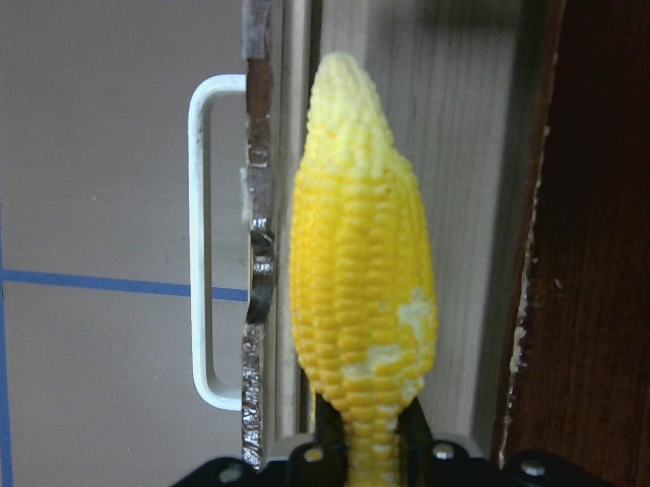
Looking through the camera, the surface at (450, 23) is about 23.9 centimeters away.
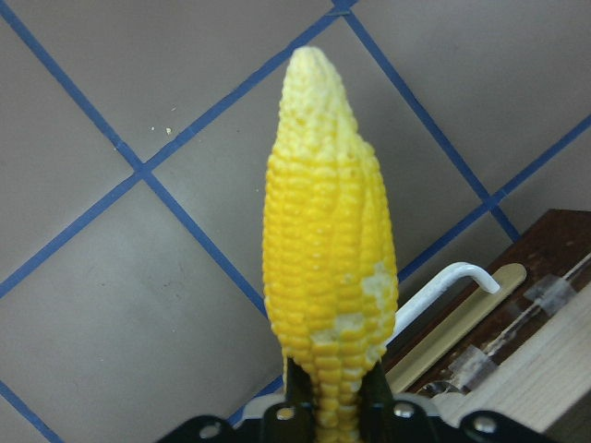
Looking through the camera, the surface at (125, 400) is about 42.1 centimeters away.
